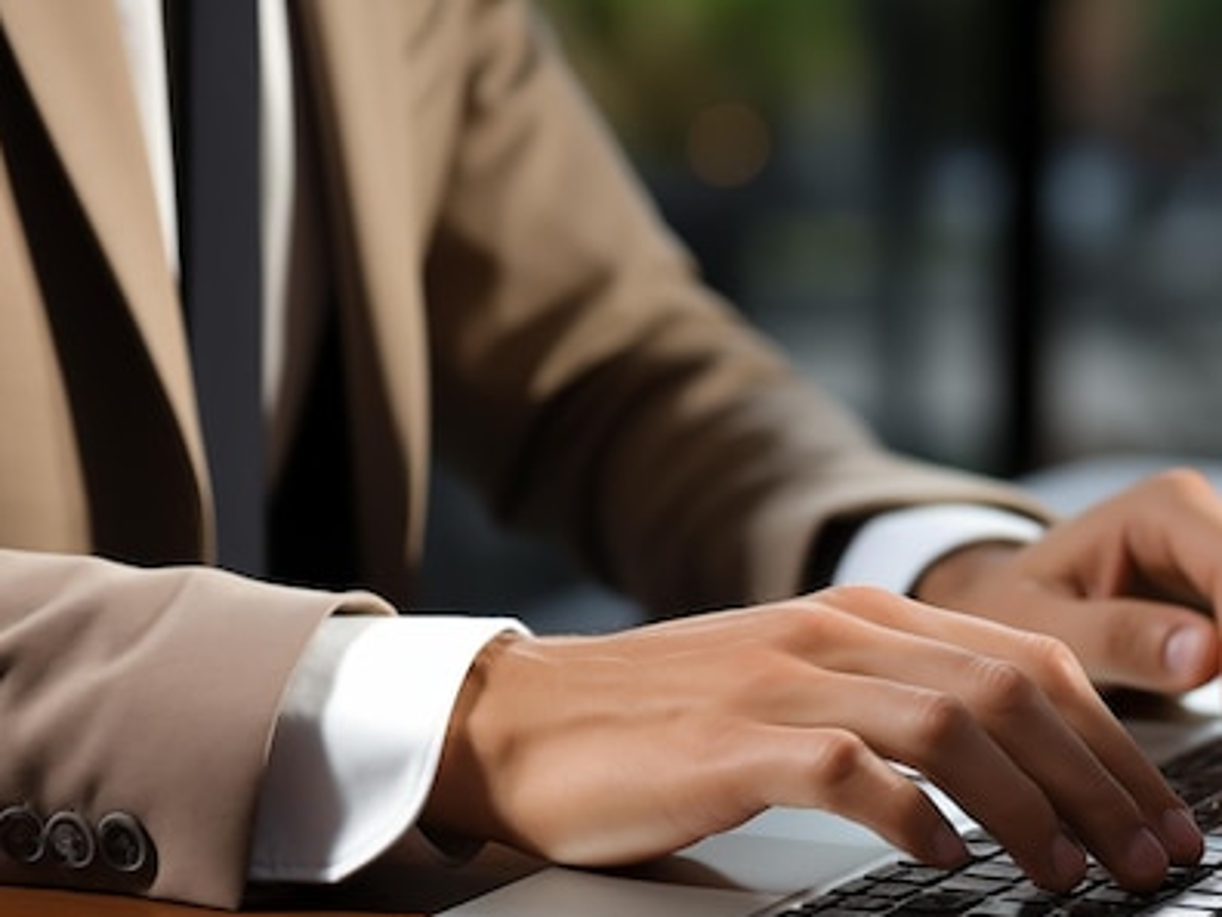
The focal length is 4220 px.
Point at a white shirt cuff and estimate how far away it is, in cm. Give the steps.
Location: (359, 742)
Opposite edges: (279, 878), (433, 619)
Apparent size = sqrt((433 - 279)**2 + (878 - 619)**2) = 301 px
True size ~ 7.3 cm
Depth = focal length * true size / apparent size = 4220 * 7.3 / 301 = 102.3 cm
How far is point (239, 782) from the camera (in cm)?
100.3
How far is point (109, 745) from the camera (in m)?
1.018
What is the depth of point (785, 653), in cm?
100.2
